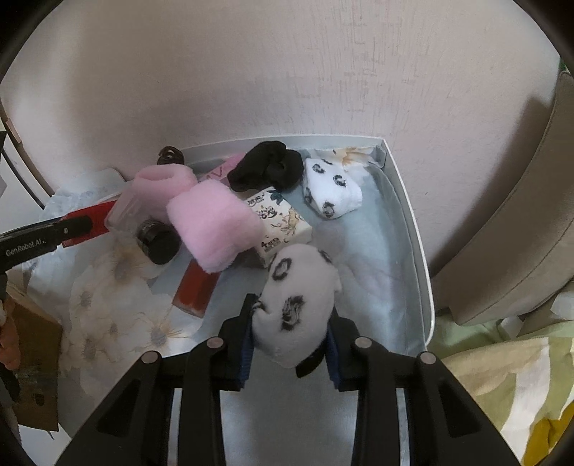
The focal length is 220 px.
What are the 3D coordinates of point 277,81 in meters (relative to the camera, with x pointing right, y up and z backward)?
(-0.009, 0.151, -0.168)

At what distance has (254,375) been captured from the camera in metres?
0.139

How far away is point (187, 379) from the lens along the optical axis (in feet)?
0.181

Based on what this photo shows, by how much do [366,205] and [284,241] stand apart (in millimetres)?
92

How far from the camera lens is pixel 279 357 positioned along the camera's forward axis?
0.085 m

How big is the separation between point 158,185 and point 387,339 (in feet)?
0.721

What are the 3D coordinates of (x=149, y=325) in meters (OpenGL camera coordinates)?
(-0.127, -0.077, -0.165)

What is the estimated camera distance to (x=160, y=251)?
0.185 m

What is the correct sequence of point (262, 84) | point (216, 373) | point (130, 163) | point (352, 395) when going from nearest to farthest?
point (216, 373) < point (352, 395) < point (262, 84) < point (130, 163)

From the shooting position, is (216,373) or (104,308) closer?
(216,373)

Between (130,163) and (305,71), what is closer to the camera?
(305,71)

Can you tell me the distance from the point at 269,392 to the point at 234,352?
0.291 ft

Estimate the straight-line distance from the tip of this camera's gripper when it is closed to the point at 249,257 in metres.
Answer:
0.073

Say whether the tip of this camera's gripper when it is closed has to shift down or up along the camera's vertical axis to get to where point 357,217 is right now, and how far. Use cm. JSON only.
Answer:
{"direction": "up", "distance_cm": 6.0}

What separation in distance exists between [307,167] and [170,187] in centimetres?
12.8

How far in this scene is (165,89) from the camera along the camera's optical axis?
16.2 cm

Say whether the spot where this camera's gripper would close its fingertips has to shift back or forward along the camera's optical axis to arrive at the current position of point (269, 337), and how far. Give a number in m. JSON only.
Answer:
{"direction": "back", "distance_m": 0.043}

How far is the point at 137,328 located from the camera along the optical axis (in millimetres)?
164

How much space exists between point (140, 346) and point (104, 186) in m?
0.301

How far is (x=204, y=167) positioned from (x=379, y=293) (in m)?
0.235

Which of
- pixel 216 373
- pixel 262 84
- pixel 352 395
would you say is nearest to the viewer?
pixel 216 373

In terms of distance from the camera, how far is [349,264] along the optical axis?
0.174m

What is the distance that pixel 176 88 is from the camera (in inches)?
6.37

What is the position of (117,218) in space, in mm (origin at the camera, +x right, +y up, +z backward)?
(-160, 23, -163)

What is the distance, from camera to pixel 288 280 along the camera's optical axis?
0.094 m

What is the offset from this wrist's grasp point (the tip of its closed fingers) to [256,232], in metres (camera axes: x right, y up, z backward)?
(-0.024, 0.043, -0.031)
